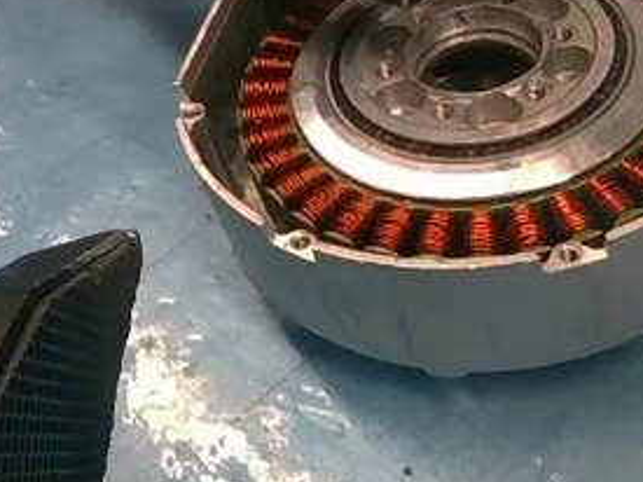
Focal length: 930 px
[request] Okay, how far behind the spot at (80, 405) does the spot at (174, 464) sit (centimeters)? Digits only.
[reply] 5.8
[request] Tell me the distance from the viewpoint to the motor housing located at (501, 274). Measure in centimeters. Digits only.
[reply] 11.4
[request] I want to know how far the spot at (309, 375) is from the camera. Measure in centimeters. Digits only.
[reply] 15.0
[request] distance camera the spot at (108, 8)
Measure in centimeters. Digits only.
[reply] 22.8
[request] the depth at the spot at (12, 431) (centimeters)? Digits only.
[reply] 7.3
